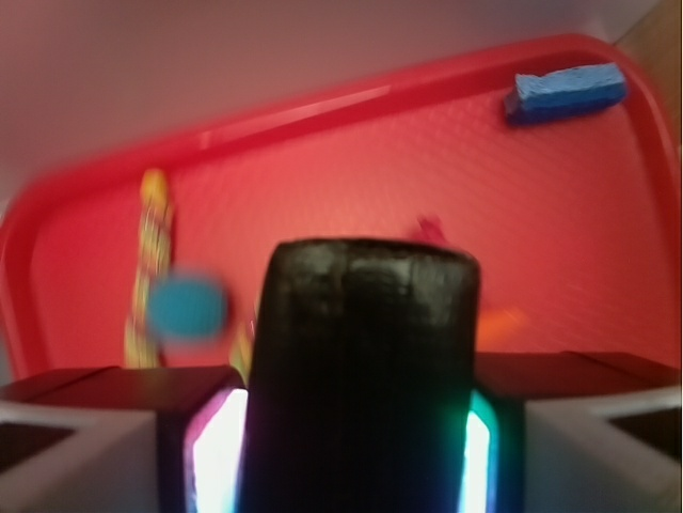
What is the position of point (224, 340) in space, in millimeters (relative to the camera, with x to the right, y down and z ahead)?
(-55, 44, 195)

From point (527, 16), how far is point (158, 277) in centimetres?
25.7

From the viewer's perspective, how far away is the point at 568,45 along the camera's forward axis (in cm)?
18.3

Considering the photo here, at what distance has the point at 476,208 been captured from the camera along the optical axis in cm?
19.5

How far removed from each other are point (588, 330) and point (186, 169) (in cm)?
24.7

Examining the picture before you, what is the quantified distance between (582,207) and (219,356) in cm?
22.3

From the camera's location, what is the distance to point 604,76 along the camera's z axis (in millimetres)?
177

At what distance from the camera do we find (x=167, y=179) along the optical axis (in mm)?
199

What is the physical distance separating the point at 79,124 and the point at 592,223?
29.9 centimetres

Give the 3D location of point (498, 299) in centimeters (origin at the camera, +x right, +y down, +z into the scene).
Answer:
(9.7, 2.1, 19.3)

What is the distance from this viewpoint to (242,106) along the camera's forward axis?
0.191m

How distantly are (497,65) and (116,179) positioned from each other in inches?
8.84

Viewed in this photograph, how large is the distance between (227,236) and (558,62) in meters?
0.212

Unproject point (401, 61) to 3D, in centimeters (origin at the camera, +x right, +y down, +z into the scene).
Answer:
(4.3, -11.2, 19.2)

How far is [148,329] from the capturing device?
0.190 metres

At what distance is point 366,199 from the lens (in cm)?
19.6

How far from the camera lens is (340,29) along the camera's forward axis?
194mm

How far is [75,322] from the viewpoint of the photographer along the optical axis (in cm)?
20.0
